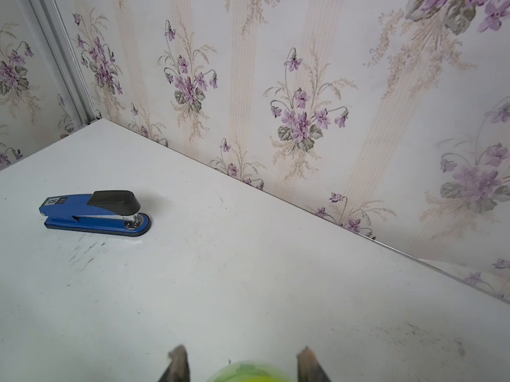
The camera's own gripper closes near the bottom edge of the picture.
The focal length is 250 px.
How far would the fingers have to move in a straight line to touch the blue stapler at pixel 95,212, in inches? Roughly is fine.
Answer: 13 in from the fingertips.
